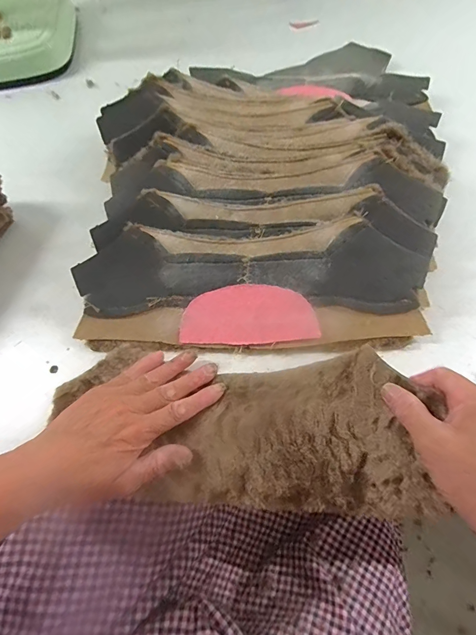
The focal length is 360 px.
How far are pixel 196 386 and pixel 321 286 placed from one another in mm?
155

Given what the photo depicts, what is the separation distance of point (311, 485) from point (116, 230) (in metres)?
0.300

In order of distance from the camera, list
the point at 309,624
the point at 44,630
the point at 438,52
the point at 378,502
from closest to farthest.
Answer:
the point at 378,502 < the point at 44,630 < the point at 309,624 < the point at 438,52

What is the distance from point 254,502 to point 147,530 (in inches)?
5.62

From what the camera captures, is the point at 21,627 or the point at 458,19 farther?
the point at 458,19

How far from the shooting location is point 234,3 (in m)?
0.737

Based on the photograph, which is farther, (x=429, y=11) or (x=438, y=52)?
(x=429, y=11)

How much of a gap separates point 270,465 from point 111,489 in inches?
5.09

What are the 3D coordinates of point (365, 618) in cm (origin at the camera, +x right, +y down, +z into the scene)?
(14.4, 33.9, 40.3)

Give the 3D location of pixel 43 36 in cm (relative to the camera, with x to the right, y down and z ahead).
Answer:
(-32.4, -46.8, 59.7)

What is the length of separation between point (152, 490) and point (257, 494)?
0.089 m

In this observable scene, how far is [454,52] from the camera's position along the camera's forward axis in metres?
0.597

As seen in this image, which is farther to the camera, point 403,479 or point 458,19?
point 458,19

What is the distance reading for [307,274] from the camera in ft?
1.164

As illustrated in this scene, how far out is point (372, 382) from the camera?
0.303m

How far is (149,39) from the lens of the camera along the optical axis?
69.4cm

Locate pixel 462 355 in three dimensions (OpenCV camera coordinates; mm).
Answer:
(223, 37, 355)

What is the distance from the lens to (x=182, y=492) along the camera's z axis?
29.7 cm

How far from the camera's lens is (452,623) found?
2.552 feet

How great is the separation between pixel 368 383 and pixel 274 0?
819mm

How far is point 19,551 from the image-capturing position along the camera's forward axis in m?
0.337

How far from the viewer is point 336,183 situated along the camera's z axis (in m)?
0.369

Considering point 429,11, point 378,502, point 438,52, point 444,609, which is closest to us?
point 378,502
